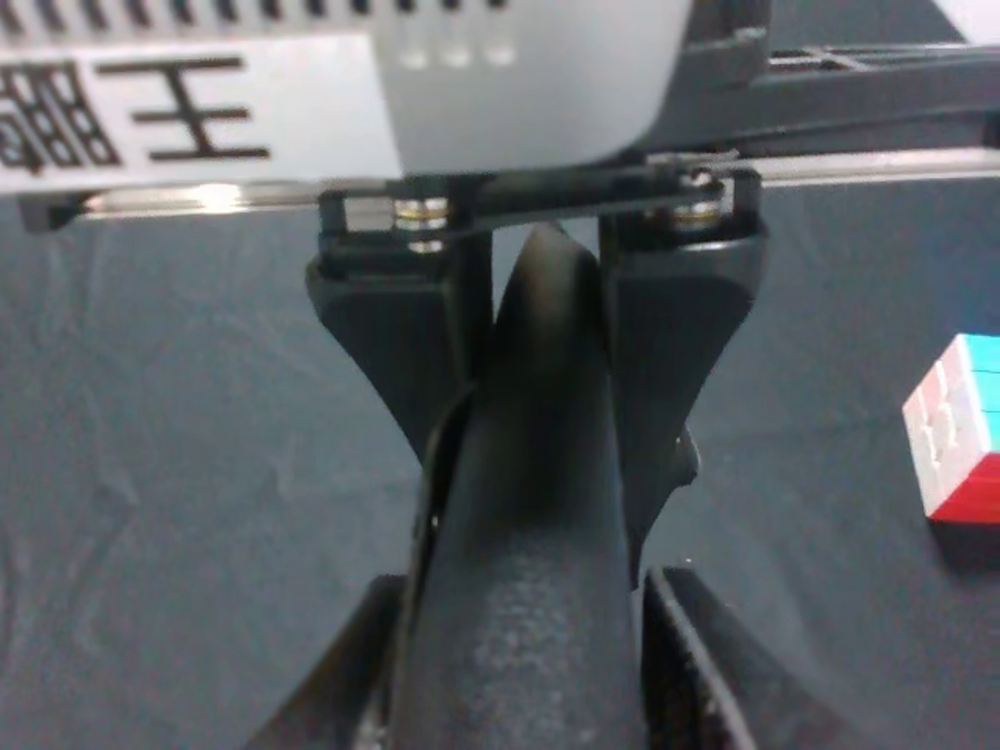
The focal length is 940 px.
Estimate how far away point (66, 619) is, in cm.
33.4
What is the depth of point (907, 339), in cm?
44.8
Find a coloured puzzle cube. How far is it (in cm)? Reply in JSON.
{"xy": [961, 430], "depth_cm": 36.4}
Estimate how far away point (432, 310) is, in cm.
14.0
